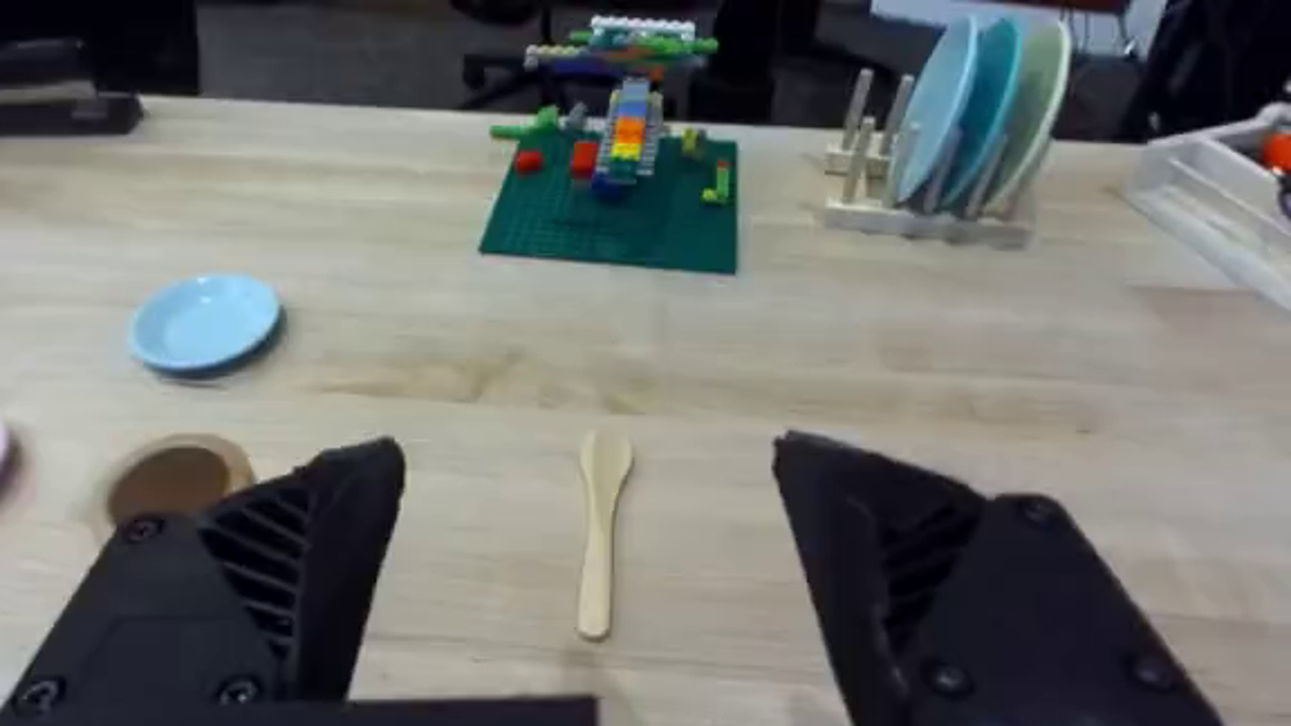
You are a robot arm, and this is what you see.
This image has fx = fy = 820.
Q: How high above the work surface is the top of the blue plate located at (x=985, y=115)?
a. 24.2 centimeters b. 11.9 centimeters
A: b
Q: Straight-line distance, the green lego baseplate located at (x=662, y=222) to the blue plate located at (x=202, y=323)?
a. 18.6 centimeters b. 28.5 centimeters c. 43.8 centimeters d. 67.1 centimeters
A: b
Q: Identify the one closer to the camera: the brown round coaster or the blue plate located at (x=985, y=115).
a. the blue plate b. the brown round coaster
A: b
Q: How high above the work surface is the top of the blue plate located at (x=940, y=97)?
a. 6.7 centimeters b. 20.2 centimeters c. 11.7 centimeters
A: c
